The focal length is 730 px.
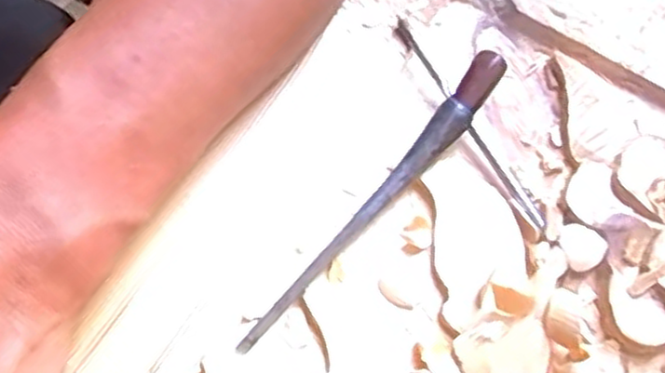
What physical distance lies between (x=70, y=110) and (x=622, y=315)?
0.660 ft

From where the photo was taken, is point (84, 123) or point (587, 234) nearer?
point (84, 123)

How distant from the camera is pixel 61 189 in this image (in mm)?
224

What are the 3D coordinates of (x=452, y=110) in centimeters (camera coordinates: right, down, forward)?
(4.5, -2.9, 27.5)

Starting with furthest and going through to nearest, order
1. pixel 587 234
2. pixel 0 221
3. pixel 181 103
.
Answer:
pixel 587 234 → pixel 181 103 → pixel 0 221

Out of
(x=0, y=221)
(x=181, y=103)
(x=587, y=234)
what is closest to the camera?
(x=0, y=221)

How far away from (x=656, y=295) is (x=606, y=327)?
2.2cm

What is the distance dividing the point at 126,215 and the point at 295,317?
0.072 metres

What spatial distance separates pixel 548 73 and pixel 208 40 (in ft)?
0.469

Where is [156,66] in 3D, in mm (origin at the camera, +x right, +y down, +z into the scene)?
(-57, -39, 236)

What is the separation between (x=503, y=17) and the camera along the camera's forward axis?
1.021 ft

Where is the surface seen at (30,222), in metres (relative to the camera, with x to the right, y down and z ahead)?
(-0.091, 0.011, 0.220)

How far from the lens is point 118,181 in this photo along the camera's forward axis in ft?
0.764

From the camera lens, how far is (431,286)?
27.0 cm

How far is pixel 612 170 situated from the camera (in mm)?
284

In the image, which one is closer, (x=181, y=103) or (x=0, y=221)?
(x=0, y=221)

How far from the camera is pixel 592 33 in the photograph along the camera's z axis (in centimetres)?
30.2

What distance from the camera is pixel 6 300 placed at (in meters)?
0.217

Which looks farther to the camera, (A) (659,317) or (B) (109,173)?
(A) (659,317)

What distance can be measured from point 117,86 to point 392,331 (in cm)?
12.7

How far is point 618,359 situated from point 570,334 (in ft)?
0.070

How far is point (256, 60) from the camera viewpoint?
0.255 metres

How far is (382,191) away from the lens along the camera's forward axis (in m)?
0.272
